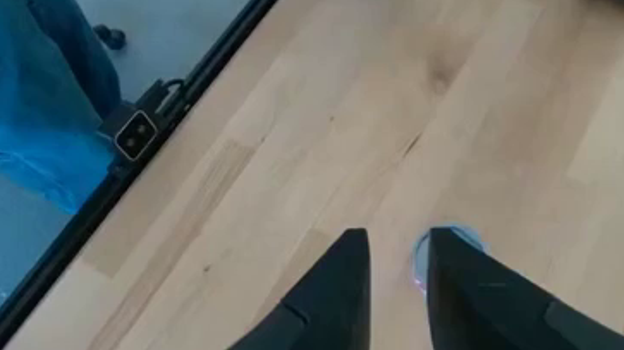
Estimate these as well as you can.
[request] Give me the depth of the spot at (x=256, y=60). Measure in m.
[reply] Its depth is about 0.637 metres.
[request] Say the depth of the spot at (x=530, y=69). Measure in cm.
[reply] I'd say 58.2 centimetres.
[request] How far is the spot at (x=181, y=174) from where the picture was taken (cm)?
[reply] That's 58.6 centimetres.
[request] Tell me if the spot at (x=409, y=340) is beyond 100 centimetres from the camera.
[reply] No.
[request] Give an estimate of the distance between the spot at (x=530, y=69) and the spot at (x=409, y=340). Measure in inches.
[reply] Estimated: 12.4 inches.
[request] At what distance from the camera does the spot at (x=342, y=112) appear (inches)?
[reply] The depth is 23.2 inches.
